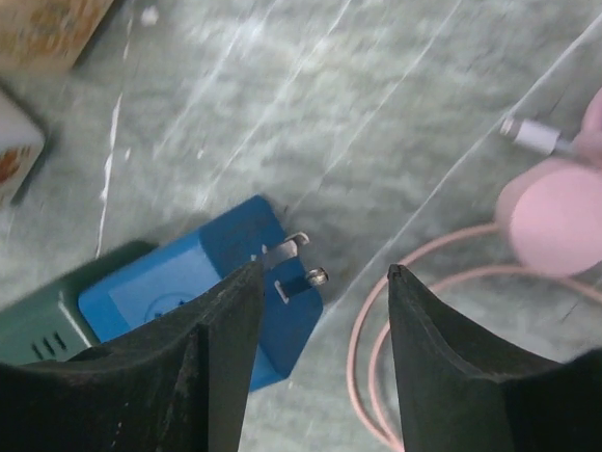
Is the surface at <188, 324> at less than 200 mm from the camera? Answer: Yes.
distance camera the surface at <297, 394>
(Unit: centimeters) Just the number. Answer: 22.6
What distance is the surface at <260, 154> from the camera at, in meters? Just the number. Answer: 0.197
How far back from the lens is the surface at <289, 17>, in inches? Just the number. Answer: 7.0
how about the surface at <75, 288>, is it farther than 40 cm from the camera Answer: No.
